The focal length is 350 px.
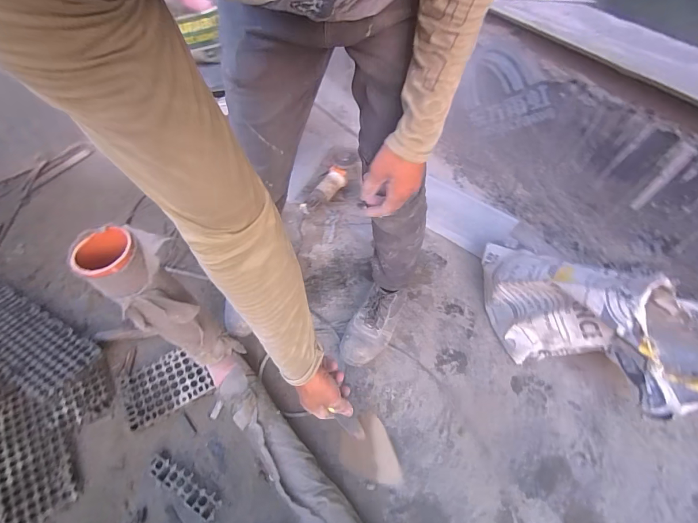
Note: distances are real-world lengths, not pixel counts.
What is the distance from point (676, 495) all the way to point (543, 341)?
16.20 inches

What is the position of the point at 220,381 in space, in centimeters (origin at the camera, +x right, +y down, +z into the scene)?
(-31.2, 29.0, 83.4)

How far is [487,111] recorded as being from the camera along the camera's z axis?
1.011 meters

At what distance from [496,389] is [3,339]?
132.9 cm

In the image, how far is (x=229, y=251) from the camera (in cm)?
33.3

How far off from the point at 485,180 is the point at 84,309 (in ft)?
4.364

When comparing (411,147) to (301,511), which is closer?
(411,147)

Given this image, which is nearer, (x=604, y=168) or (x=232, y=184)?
(x=232, y=184)

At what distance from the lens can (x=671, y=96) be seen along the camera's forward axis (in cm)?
70.3

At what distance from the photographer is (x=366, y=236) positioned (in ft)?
3.799

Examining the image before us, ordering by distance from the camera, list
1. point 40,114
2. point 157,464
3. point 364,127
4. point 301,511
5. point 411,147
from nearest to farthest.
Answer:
1. point 411,147
2. point 364,127
3. point 301,511
4. point 157,464
5. point 40,114

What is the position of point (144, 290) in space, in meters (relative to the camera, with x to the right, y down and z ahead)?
(-0.317, 0.045, 0.533)

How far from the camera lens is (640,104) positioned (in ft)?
2.377

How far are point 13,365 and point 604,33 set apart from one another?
1.629m

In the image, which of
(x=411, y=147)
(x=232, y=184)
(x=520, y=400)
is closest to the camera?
(x=232, y=184)

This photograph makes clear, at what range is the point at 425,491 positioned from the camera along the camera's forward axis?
779 mm

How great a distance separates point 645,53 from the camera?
0.757 metres

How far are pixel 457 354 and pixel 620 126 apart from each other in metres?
0.656

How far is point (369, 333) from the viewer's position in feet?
3.010

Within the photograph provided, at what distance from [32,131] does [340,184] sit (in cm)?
118.4

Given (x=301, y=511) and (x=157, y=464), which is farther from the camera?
(x=157, y=464)

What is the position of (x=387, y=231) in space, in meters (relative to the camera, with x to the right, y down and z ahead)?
(0.075, -0.059, 0.676)

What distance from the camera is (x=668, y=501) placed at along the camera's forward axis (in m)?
0.767
